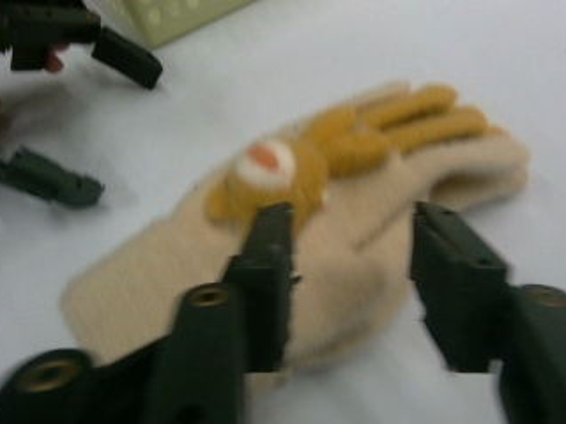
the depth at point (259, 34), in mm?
282

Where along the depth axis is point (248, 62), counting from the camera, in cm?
26.5

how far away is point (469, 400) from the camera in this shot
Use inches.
5.3

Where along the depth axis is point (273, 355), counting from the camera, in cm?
7.9

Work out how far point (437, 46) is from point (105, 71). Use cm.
22.9

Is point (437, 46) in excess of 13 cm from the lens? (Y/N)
Y.

